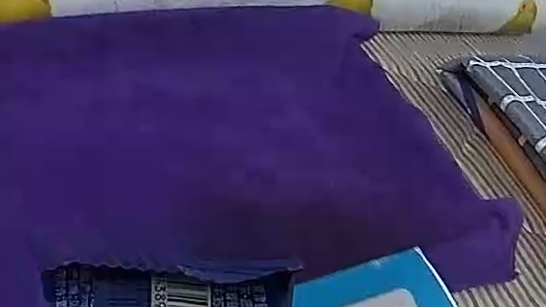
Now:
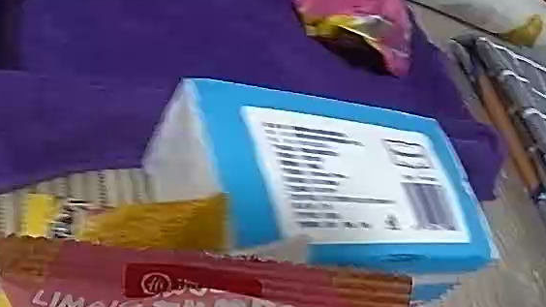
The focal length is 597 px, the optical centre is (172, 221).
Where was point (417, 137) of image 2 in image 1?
[393, 297]
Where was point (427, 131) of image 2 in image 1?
[406, 279]
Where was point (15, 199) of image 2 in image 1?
out of view
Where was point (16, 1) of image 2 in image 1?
out of view
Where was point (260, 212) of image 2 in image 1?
out of view
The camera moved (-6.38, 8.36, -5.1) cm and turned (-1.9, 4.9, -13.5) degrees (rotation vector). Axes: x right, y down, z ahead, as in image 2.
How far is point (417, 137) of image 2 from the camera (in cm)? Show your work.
Same point in image 1: (393, 297)
Lens distortion: too large to triangulate
Depth by eye ≈ 28.4 cm
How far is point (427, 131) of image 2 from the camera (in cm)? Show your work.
Same point in image 1: (406, 279)
Lens distortion: too large to triangulate
Depth by eye ≈ 29.5 cm
